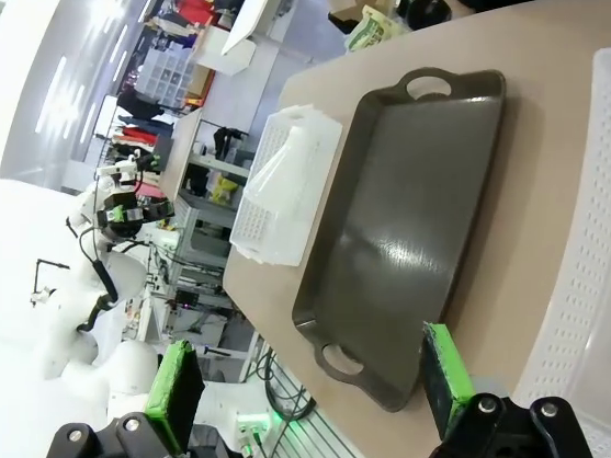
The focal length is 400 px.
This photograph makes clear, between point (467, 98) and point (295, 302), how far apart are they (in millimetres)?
392

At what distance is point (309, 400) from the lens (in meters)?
0.791

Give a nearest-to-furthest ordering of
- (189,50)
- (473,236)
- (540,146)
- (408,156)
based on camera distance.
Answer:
(540,146), (473,236), (408,156), (189,50)

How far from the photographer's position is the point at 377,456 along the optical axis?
423 millimetres

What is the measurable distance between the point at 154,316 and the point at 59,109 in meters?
2.527

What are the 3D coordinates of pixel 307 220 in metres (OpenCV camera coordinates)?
(0.004, -0.014, 0.692)

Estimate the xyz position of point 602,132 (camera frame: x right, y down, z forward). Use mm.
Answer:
(218, -74, 230)

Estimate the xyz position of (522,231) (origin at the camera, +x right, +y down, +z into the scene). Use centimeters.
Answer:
(20.9, 0.0, 34.5)

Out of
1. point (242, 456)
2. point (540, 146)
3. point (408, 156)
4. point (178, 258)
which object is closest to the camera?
point (540, 146)

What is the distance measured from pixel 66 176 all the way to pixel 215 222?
295.3cm

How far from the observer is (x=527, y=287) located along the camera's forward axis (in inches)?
12.84

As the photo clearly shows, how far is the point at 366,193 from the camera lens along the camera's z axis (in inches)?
22.88

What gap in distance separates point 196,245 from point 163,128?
1.639 meters

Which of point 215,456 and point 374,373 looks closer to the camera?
point 374,373

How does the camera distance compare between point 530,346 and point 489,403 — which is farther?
point 530,346

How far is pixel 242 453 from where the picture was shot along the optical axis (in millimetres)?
882

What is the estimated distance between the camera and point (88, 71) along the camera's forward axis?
3.762 meters

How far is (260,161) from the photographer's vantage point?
0.829m

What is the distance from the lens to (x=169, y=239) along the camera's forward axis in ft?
7.871

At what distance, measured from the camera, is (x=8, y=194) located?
2669mm

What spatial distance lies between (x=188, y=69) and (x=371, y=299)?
5.363 m

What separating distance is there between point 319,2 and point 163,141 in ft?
6.809
